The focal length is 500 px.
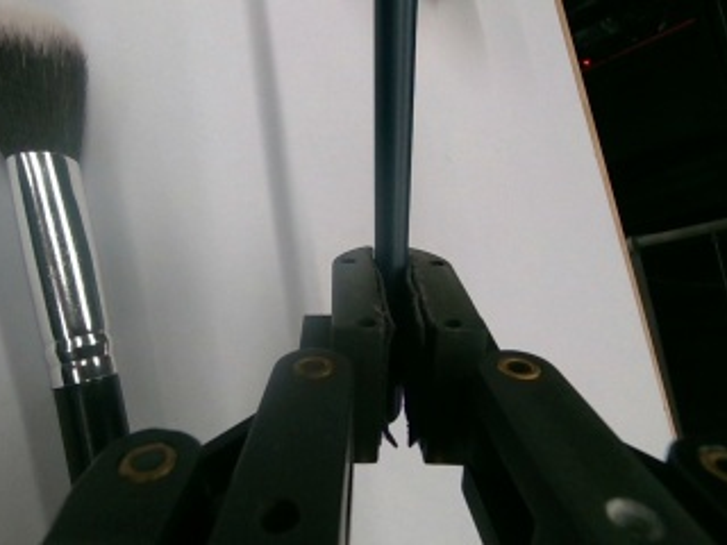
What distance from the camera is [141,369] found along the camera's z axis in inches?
4.45

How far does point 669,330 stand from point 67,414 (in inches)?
68.43

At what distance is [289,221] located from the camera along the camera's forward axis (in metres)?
0.155

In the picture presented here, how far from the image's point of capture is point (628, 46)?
71.12 inches

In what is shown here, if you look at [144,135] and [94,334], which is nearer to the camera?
[94,334]

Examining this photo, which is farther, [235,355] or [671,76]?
[671,76]

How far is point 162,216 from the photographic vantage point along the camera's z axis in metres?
0.124

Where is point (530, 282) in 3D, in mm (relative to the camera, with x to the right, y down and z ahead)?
(89, 5, 268)

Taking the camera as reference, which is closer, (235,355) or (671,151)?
(235,355)

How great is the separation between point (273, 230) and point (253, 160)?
0.88 inches

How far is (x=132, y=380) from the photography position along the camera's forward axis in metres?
0.111

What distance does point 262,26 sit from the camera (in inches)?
6.44

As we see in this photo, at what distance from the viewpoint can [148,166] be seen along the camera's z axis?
12.4cm

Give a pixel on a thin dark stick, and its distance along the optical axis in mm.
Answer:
[394, 112], 81 mm

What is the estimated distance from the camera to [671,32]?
5.628ft

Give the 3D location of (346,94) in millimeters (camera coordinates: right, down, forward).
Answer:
(-7, -68, 188)

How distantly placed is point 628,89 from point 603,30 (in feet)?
0.836
